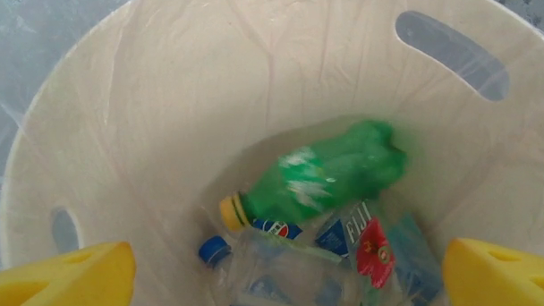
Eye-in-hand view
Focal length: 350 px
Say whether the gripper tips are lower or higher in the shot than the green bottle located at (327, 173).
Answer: Lower
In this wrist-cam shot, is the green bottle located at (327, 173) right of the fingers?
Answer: Yep
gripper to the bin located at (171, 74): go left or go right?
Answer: Left
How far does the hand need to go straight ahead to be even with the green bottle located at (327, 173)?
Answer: Approx. 18.6 cm
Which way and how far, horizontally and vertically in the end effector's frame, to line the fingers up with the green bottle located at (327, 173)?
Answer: Right by 3.5 cm / down by 9.2 cm
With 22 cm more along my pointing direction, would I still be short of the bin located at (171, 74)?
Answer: Nope
